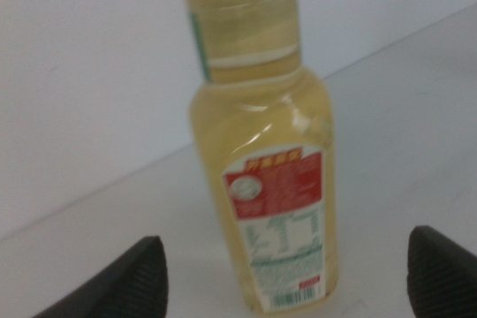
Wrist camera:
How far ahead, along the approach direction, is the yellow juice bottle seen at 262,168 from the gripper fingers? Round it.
approx. 0.04 m
